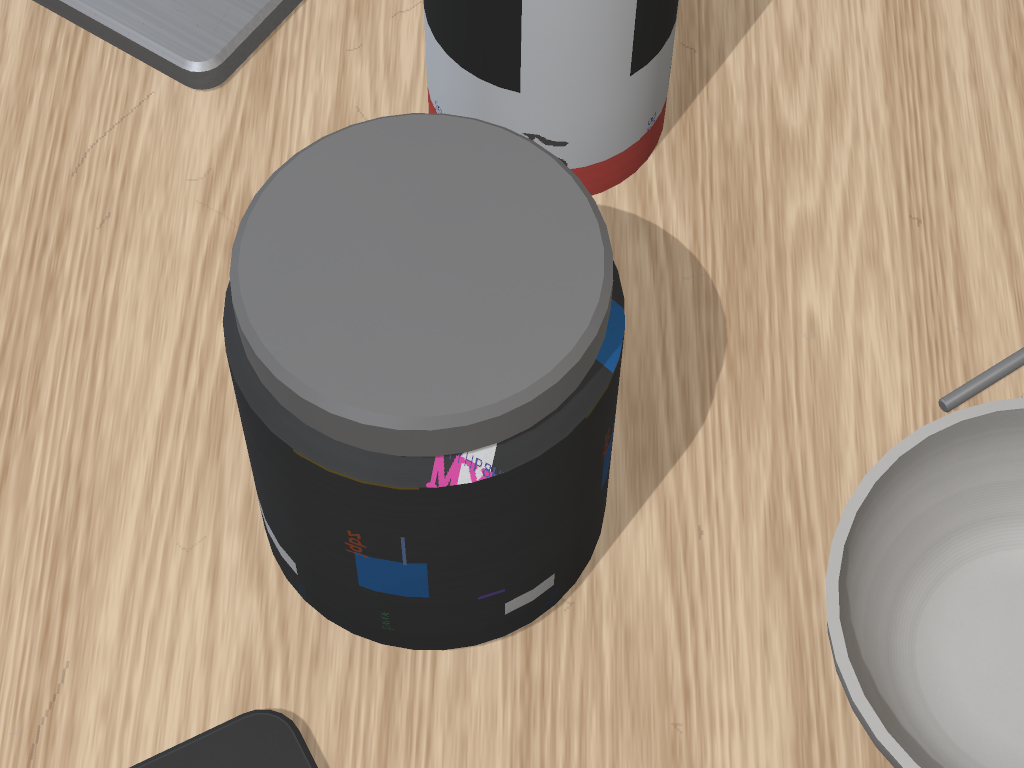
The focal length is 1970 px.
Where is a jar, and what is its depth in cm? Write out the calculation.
Pixel: (427, 376)
Opposite edges: (228, 360), (616, 401)
Size in the image = √((616 - 228)² + (401 - 360)²) = 390 px
Real size ≈ 8.5 cm
Depth = focal length × real size / size in the image = 1970 × 8.5 / 390 = 42.9 cm
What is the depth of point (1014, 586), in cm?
49.4
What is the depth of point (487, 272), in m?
0.412
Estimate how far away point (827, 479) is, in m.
0.514
